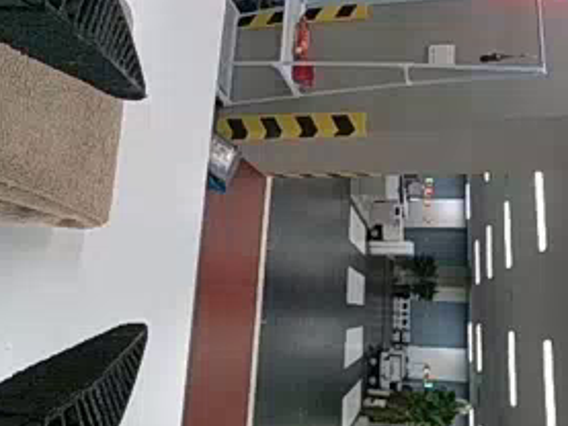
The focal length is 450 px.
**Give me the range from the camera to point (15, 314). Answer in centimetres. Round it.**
32 centimetres or so.

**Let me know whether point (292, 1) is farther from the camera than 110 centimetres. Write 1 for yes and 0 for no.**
1

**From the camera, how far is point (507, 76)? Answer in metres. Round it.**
Somewhere near 1.91 metres.

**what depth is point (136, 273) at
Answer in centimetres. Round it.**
Looks like 45 centimetres.

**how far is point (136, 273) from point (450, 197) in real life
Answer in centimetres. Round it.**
Somewhere around 1207 centimetres.

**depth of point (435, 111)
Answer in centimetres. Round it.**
Close to 206 centimetres.

